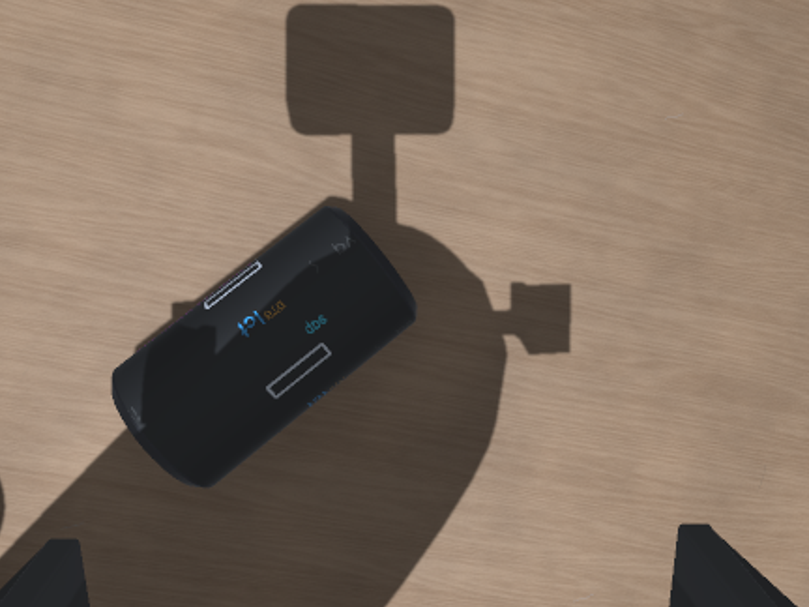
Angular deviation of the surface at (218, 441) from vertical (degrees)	59°
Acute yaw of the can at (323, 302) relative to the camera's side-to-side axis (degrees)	38°
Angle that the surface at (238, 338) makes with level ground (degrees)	19°
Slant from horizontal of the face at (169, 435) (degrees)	4°
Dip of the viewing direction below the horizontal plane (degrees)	80°
